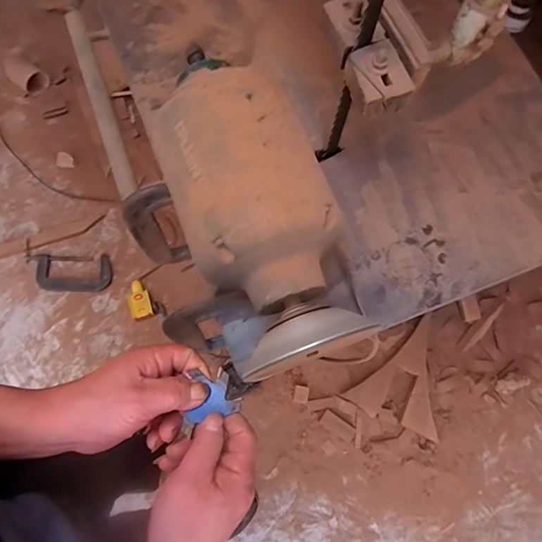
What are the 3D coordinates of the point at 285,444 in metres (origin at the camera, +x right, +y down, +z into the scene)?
(0.043, 0.511, 1.263)

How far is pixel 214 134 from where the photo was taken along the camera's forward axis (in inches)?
13.75

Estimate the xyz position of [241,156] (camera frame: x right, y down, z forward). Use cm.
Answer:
(-2.3, -9.0, 34.0)

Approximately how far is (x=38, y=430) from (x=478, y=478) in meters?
1.29

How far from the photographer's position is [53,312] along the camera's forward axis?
1326 mm

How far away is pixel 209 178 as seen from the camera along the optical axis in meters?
0.34

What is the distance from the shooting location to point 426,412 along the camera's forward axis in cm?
125.5

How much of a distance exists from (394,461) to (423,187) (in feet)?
3.12

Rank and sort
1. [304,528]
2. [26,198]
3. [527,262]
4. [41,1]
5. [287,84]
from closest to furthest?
1. [527,262]
2. [287,84]
3. [304,528]
4. [26,198]
5. [41,1]

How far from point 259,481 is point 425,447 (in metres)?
0.49

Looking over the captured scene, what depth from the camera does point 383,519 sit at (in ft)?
3.94

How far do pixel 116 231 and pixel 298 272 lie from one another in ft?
3.94

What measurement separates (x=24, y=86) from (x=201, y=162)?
152.0 cm

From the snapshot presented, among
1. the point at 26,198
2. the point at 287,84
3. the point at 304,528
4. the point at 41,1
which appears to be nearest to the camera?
the point at 287,84

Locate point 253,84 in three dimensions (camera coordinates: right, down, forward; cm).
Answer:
(-1.5, -15.6, 36.3)

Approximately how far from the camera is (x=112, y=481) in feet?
2.79

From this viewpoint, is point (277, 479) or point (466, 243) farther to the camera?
point (277, 479)

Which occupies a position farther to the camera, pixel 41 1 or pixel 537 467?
pixel 41 1

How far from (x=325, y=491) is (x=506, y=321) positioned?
77.0 centimetres

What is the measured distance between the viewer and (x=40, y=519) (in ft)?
1.12

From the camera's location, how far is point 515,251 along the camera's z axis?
553 millimetres

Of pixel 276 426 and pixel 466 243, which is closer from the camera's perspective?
pixel 466 243

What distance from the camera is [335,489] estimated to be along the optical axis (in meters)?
1.23
